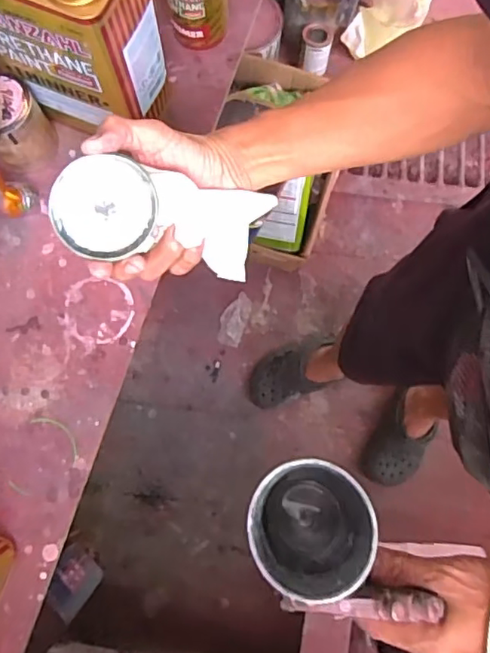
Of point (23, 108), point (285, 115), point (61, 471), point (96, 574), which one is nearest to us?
point (285, 115)

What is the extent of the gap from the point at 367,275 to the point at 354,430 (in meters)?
0.358

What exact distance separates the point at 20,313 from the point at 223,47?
412mm

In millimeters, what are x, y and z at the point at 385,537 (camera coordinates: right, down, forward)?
(287, 422, 1233)

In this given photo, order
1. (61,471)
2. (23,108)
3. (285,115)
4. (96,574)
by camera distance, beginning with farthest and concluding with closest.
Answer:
(96,574)
(61,471)
(23,108)
(285,115)

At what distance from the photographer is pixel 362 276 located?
4.405ft

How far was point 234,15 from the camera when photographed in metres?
0.681

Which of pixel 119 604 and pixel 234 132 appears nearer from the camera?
pixel 234 132

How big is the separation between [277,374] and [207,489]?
30.1 centimetres

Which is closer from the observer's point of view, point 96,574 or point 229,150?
point 229,150

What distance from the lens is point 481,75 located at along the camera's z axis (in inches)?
14.20

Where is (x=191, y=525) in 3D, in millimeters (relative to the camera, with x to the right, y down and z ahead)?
(-122, 431, 1316)

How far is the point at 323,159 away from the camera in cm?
43.8

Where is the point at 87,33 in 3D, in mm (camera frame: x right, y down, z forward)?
(-130, -242, 426)

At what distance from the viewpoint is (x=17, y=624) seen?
0.590 metres

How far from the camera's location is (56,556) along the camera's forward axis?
60.2cm

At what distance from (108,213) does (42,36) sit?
19.3 cm

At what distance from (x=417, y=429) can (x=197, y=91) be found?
2.876 ft

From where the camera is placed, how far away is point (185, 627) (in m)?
1.330

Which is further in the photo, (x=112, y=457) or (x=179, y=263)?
(x=112, y=457)

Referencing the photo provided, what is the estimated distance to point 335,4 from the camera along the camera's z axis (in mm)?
1194

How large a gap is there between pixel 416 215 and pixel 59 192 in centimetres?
113.6

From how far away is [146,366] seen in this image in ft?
4.333
